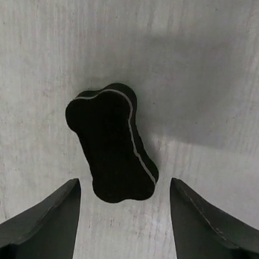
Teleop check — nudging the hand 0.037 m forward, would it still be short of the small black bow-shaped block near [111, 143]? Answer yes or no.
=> no
